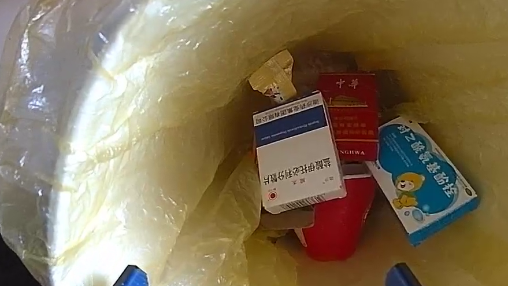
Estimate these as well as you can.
- Would the red pack be on the left or right hand side of a person looking over the camera's shoulder?
Options: right | left
- right
- If you stood where the camera is, facing the same way, which way, left or right, would you turn your head to look straight at the red pack?
Options: left | right
- right
